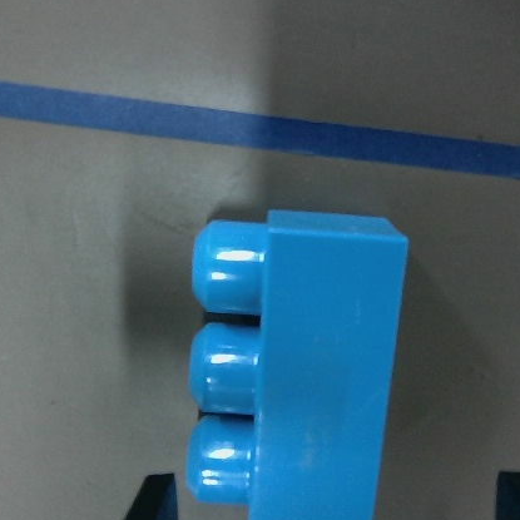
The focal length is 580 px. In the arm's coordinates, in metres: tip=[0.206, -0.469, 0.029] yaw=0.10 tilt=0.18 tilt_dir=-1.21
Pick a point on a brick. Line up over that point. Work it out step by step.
Brick: at (310, 394)
Going straight down, the gripper lands at: (338, 477)
Offset right in the image ≈ -0.007 m
Offset up in the image ≈ 0.027 m
Image right, in the arm's axes = (cos(yaw), sin(yaw)) = (cos(0.10), sin(0.10)) = (0.995, 0.100)
Image up, in the arm's axes = (-sin(yaw), cos(yaw)) = (-0.100, 0.995)
Move = offset right × image right + offset up × image up = -0.007 × (0.995, 0.100) + 0.027 × (-0.100, 0.995) = (-0.010, 0.026) m
Goal = tip + move = (0.206, -0.469) + (-0.010, 0.026) = (0.196, -0.443) m
Length of the move = √((-0.010)² + 0.026²) = 0.028 m
Already lined up (within 0.02 m)? 0.028 ≥ 0.02, so no
